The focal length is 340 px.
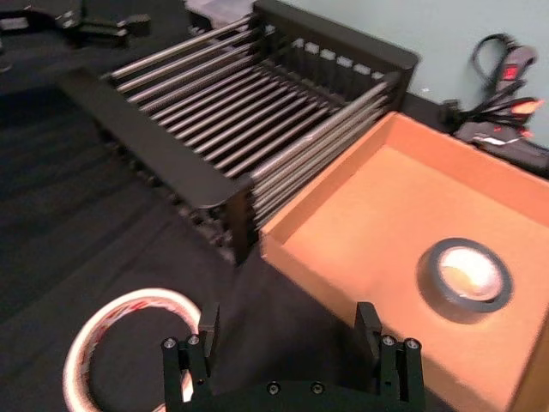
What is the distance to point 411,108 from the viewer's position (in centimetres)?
42.1

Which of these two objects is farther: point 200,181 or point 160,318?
point 160,318

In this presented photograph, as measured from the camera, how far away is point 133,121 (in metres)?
0.257

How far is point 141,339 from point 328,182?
193 millimetres

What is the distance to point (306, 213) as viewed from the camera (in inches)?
11.59

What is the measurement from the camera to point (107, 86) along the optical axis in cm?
28.7

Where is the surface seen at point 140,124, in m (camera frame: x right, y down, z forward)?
(-0.103, -0.066, 0.255)

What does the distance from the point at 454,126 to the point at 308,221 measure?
213mm

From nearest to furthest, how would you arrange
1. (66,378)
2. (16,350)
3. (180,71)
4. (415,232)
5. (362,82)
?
(66,378), (16,350), (415,232), (362,82), (180,71)

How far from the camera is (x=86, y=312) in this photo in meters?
0.251

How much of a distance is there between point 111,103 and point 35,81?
0.285 metres

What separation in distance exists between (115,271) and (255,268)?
114 mm

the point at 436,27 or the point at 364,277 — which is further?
the point at 436,27

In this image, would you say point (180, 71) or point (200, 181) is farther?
point (180, 71)

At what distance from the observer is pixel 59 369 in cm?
22.5

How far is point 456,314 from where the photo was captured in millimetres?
238

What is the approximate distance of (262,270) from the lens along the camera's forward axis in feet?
0.902

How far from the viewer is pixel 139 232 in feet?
0.980

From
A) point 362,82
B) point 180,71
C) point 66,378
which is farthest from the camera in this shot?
point 180,71

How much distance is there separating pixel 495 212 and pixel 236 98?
304mm

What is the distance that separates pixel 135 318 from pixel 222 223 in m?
0.096

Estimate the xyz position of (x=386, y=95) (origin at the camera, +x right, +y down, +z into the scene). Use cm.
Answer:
(10.5, -11.1, 32.3)

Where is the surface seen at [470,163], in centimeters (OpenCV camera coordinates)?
(18.4, -4.5, 31.9)
